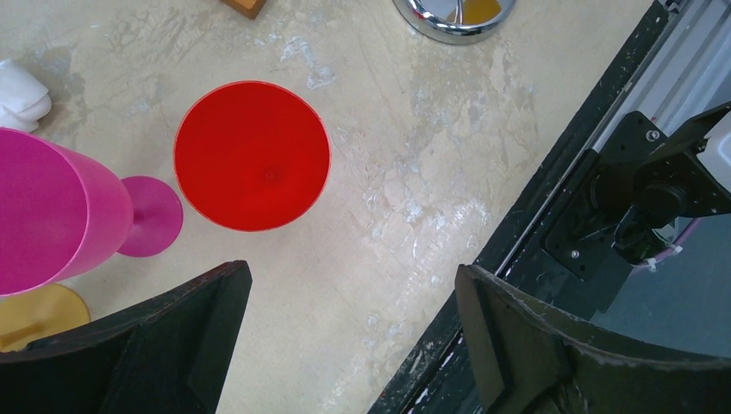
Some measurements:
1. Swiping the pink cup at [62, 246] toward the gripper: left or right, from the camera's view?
right
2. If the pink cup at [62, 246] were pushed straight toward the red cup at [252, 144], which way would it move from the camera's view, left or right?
right
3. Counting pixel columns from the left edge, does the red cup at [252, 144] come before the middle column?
yes
